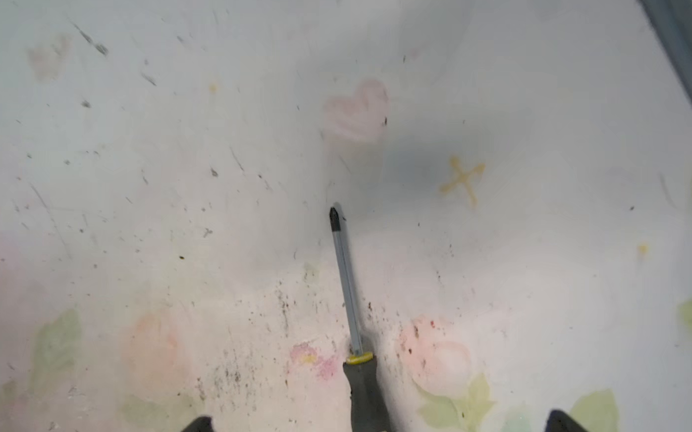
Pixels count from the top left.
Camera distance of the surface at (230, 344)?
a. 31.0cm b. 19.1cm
b
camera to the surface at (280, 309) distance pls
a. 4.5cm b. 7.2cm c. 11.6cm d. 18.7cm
d
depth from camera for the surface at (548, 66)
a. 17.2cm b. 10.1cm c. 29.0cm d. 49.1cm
a
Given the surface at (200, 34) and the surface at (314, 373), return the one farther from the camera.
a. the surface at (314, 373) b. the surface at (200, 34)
b
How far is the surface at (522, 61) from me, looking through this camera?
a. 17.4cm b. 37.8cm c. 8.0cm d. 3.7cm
a
